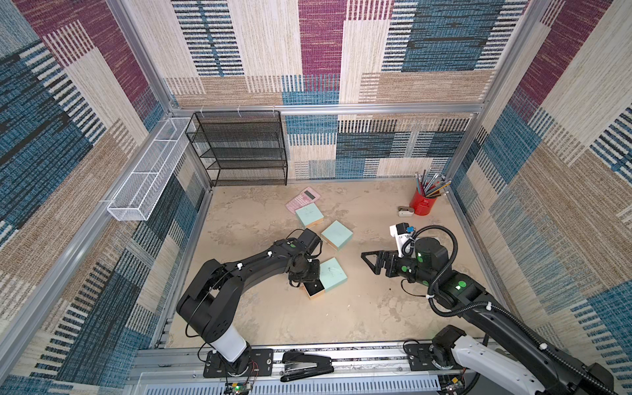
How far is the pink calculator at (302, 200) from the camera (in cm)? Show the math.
Opposite edges: (288, 209), (315, 191)
Actual size ≈ 15.5 cm
Size in the image = sqrt((315 - 288)^2 + (209 - 191)^2) = 32 px
Focal length ≈ 250 px
Depth = focal length * actual size / size in the image = 250 * 15.5 / 32 = 121.1 cm
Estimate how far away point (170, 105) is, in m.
0.917
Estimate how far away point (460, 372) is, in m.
0.734
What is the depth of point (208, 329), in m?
0.443
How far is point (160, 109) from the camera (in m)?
0.915
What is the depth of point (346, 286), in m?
0.895
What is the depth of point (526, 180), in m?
0.791
